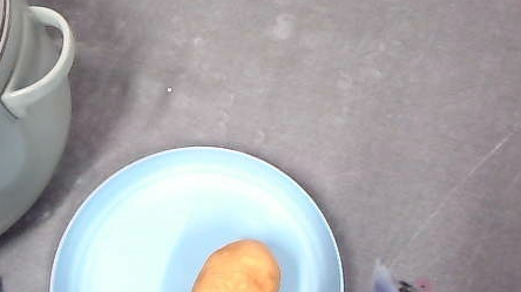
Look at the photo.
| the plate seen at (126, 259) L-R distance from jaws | 4.9 centimetres left |
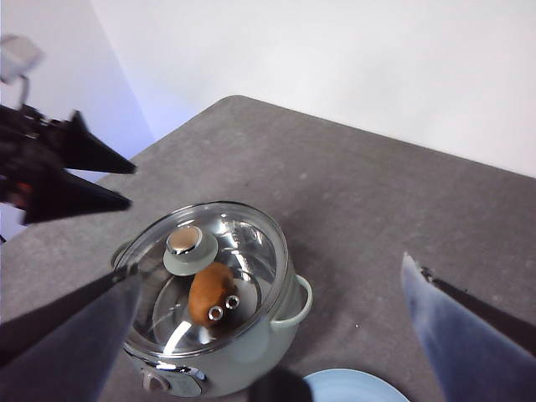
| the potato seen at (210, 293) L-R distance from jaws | 8.4 centimetres left |
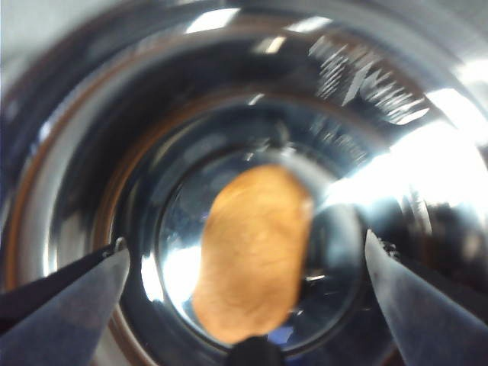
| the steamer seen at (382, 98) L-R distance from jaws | 6.5 centimetres right |
